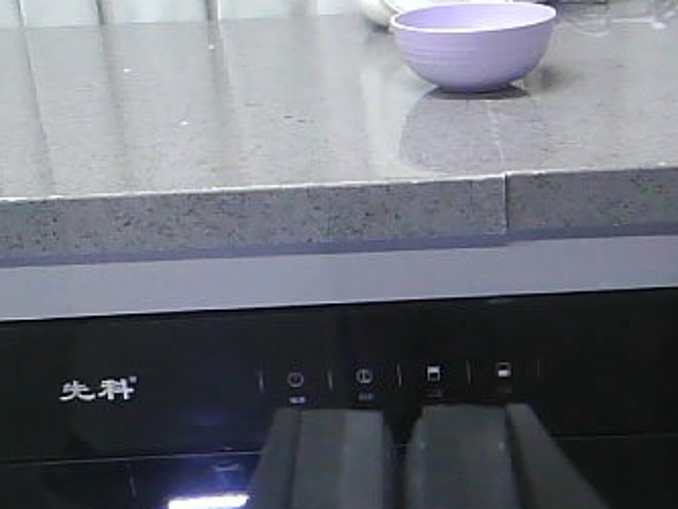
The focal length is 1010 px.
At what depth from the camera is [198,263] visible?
66.4cm

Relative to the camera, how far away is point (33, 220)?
0.652 meters

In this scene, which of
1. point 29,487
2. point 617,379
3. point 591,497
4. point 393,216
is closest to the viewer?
point 591,497

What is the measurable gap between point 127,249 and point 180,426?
14.1 centimetres

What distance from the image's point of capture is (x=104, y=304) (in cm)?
68.3

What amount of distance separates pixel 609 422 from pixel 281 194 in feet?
0.906

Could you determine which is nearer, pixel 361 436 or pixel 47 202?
pixel 361 436

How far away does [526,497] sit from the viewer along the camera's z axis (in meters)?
0.096

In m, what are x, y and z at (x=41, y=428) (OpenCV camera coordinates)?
(-0.205, 0.120, 0.724)

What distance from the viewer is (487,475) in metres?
0.100

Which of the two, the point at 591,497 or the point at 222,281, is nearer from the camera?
the point at 591,497

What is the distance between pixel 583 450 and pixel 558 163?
0.688ft

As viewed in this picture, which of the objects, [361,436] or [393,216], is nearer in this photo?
[361,436]

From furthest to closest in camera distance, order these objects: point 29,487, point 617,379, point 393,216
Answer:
1. point 29,487
2. point 617,379
3. point 393,216

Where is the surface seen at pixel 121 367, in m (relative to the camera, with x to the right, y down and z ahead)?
(-0.148, 0.077, 0.705)

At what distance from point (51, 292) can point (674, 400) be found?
1.386 ft

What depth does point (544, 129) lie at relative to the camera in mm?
699

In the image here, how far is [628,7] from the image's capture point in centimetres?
111.7

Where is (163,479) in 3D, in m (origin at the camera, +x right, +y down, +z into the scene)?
(-0.123, 0.159, 0.735)

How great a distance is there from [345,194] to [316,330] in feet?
0.354

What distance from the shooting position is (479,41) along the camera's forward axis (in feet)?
2.475

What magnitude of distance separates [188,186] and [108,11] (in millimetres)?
699

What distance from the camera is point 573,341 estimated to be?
2.203ft
